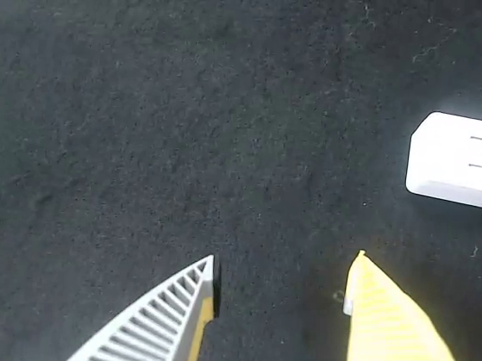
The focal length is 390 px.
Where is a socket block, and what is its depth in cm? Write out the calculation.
Pixel: (467, 162)
Edges: (461, 202), (477, 119)
Apparent span = sqrt((477 - 461)**2 + (202 - 119)**2) = 85 px
Actual span ~ 3.3 cm
Distance from the camera = focal length * actual span / apparent span = 390 * 3.3 / 85 = 15.1 cm
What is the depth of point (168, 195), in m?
0.189
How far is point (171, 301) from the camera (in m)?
0.104
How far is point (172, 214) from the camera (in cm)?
18.6
